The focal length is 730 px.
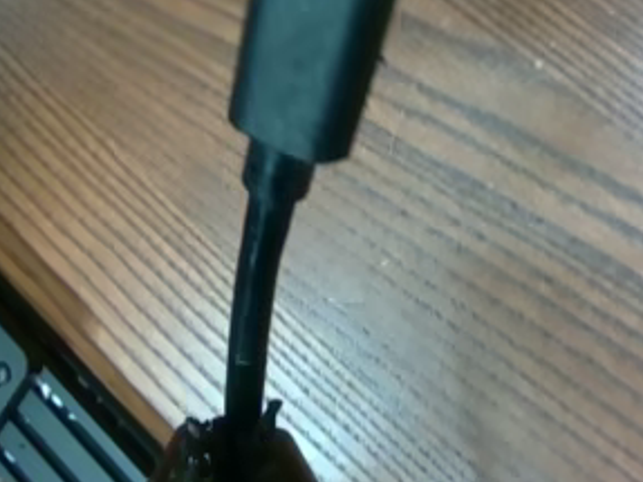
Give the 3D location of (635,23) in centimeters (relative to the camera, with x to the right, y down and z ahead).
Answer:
(9.4, -6.5, 22.3)

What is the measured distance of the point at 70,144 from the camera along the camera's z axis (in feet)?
0.973

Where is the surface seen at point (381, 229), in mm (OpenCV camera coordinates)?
(20, -4, 258)

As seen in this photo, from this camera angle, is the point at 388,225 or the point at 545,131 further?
the point at 388,225

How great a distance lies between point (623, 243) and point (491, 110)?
57 millimetres

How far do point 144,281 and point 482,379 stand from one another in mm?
135

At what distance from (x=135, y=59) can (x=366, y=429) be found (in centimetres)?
16.7

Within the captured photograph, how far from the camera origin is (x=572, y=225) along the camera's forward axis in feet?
0.779

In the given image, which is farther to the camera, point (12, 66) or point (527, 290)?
point (12, 66)

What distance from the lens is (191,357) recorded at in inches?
11.44

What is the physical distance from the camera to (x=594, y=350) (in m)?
0.241

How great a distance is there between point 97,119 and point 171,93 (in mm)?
37

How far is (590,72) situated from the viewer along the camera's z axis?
0.753 ft

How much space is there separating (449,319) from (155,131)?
132 millimetres

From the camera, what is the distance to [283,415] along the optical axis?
0.280m

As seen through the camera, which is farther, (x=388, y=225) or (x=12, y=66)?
(x=12, y=66)

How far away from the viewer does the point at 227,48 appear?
26.8 cm

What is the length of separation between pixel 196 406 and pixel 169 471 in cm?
22.3

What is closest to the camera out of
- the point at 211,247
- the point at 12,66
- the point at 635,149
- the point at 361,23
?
the point at 361,23

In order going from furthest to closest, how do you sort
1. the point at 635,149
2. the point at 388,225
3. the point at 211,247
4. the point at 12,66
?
the point at 12,66 → the point at 211,247 → the point at 388,225 → the point at 635,149

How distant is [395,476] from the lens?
26.9cm

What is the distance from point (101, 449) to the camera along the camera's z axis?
0.294 metres

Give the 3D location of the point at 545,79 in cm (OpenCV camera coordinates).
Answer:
(7.0, -5.1, 23.4)
